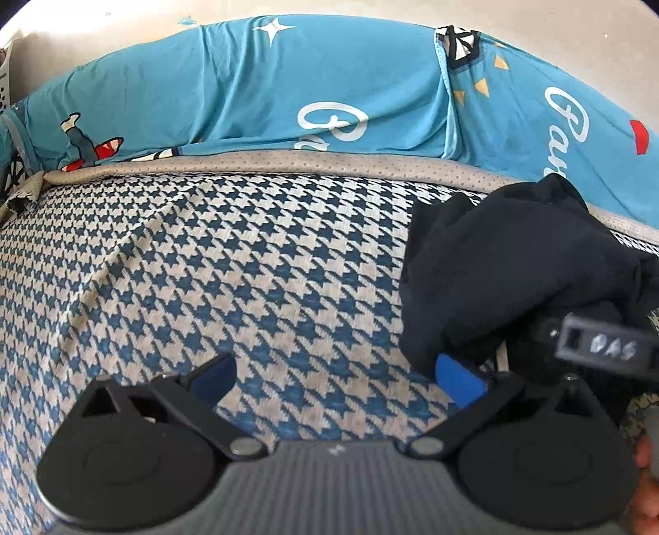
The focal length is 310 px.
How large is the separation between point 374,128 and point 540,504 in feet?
1.127

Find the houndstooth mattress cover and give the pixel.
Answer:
[246, 268]

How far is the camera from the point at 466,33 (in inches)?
9.52

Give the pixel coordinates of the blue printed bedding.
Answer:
(246, 90)

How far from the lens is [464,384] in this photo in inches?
4.02

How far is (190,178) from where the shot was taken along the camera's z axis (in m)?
0.305

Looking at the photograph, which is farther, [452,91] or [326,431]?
[452,91]

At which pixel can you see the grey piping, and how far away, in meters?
(288, 163), 0.302 meters

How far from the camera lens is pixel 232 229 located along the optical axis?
25.1cm

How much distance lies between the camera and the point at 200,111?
0.975 feet

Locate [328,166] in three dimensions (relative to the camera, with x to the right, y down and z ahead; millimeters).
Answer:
(-9, -122, 303)

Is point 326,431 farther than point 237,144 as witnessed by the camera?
No

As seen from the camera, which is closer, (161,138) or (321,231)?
(321,231)

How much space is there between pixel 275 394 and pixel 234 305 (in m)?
0.071

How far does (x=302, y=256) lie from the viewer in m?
0.234

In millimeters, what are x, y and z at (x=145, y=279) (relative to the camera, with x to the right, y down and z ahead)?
(-155, -3, 214)

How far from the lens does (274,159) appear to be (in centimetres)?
30.2

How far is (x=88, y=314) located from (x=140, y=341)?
65 mm

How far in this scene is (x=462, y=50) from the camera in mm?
243

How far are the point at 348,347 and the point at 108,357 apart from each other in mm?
172
